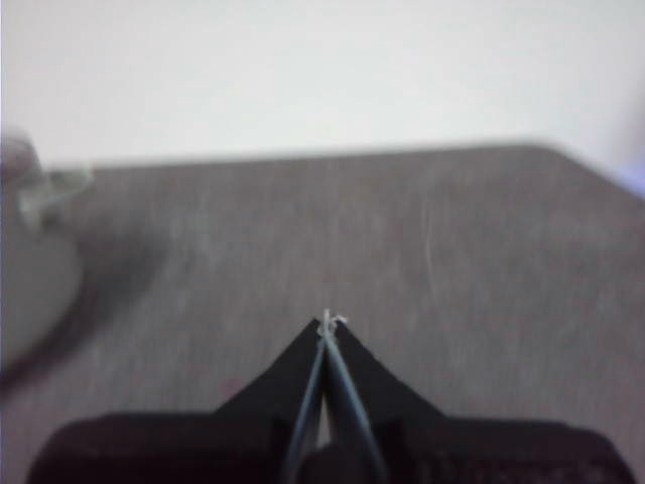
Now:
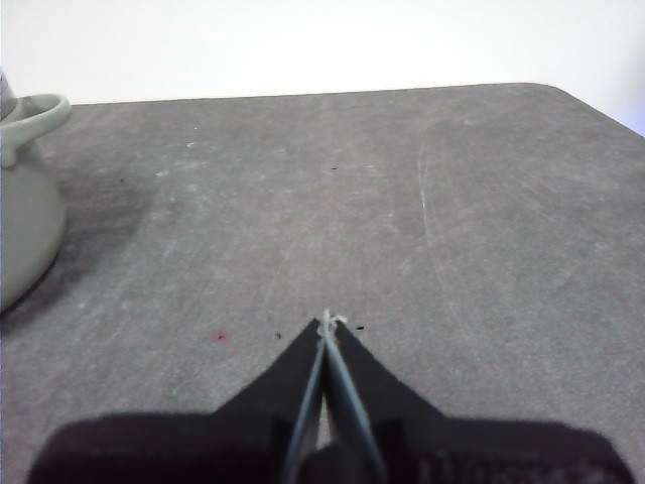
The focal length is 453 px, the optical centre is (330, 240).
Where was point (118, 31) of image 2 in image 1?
[139, 101]
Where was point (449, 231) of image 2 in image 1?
[453, 282]
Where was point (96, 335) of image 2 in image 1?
[110, 385]
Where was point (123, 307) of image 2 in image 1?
[136, 358]
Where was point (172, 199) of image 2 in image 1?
[186, 254]
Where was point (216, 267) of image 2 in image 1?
[227, 319]
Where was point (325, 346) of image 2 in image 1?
on the gripper
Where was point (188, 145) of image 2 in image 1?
[202, 204]
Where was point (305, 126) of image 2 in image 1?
[313, 185]
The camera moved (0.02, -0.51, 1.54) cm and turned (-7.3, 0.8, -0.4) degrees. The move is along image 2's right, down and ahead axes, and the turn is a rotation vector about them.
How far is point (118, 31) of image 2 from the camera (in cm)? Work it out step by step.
Match in image 1: (139, 101)
Lens distortion: small
Corrected for the turn = (139, 101) rotated by (7.3, -0.8, 0.4) degrees = (123, 32)
Shift in x = 123 - 118 = 5 px, too small to triangulate
Depth by eye ≈ 65.7 cm
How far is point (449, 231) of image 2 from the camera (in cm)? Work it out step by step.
Match in image 1: (453, 282)
Lens distortion: small
Corrected for the turn = (453, 282) rotated by (7.3, -0.8, 0.4) degrees = (446, 225)
Shift in y = 225 - 231 = -6 px, too small to triangulate
Depth by eye ≈ 38.1 cm
